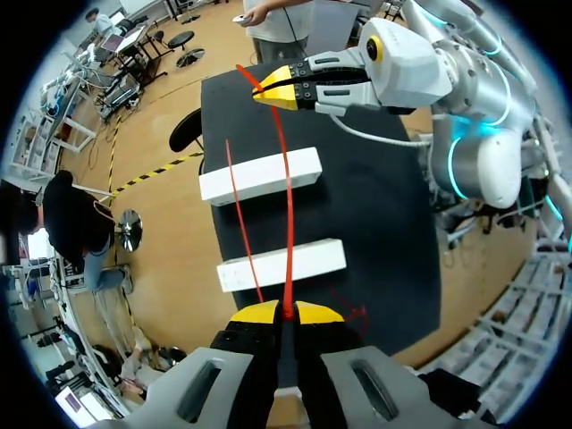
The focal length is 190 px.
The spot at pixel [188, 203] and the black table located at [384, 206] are 130 centimetres apart.
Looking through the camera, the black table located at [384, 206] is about 52 centimetres away.
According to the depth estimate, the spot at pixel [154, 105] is 133 centimetres from the camera.
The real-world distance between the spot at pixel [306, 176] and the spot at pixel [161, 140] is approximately 161 centimetres.
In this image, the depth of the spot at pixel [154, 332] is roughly 119 centimetres.
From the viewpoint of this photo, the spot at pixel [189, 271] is 125 centimetres away.
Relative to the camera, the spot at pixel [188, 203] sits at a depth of 128 centimetres.
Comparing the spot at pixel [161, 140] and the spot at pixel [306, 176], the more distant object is the spot at pixel [161, 140].
